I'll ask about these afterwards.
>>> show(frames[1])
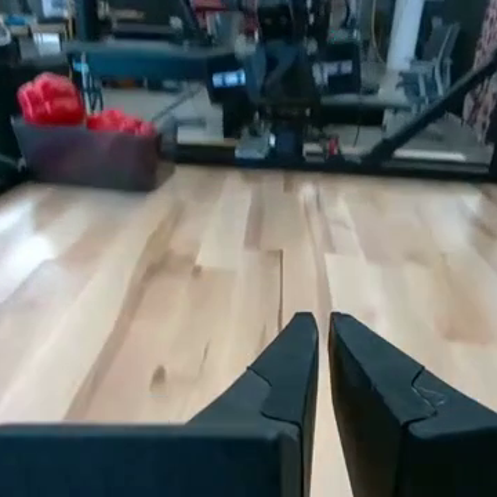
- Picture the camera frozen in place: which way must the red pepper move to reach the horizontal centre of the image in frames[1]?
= right
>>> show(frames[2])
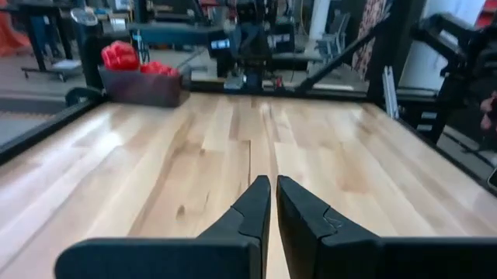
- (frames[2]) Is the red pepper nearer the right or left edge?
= left
